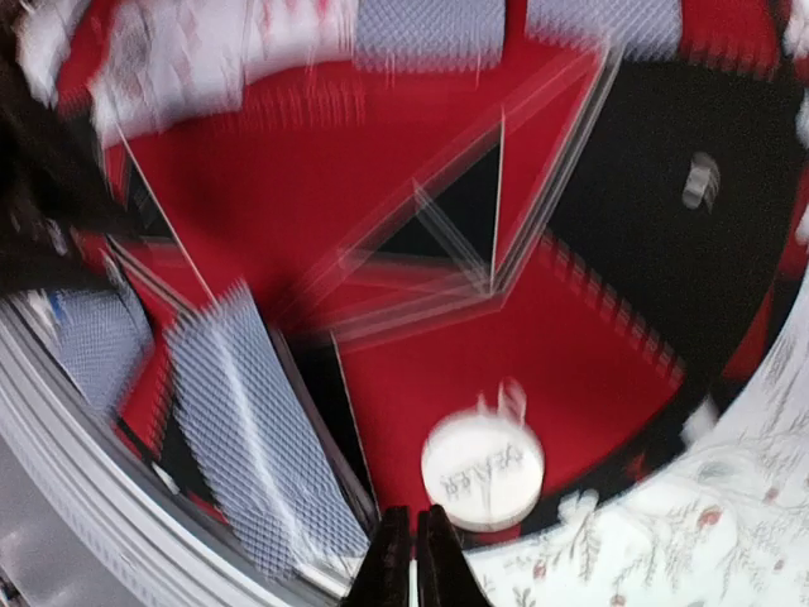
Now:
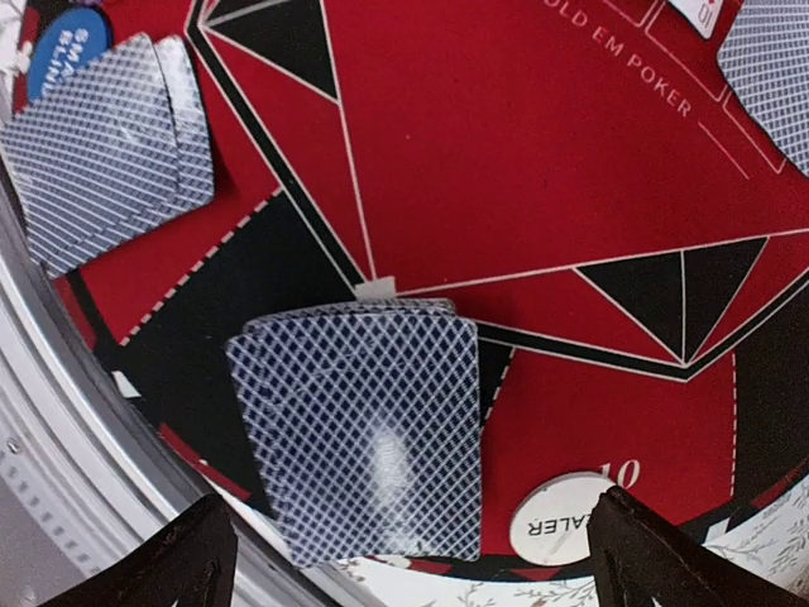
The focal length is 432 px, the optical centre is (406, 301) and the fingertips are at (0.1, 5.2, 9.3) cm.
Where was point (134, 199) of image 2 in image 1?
[121, 348]
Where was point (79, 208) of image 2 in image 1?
[100, 367]
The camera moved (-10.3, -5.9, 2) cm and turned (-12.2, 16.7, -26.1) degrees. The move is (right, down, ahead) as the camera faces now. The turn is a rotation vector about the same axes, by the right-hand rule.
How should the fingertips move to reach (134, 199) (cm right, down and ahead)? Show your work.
Match in image 1: (121, 348)
Lens distortion: too large to triangulate
Depth ~ 11.9 cm
Right of the camera ~ -8.9 cm
Down from the camera ~ -3.3 cm
From the fingertips = (right, down, depth) - fingertips = (-8.9, -3.3, 11.9) - (0.1, 5.2, 9.3) = (-9.0, -8.5, 2.6) cm
Between the fingers? no
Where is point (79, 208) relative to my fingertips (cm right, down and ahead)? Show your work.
Match in image 1: (100, 367)
Lens distortion: too large to triangulate
Depth ~ 12.0 cm
Right of the camera ~ -11.6 cm
Down from the camera ~ -3.3 cm
From the fingertips = (right, down, depth) - fingertips = (-11.6, -3.3, 12.0) - (0.1, 5.2, 9.3) = (-11.7, -8.5, 2.7) cm
Between the fingers? no
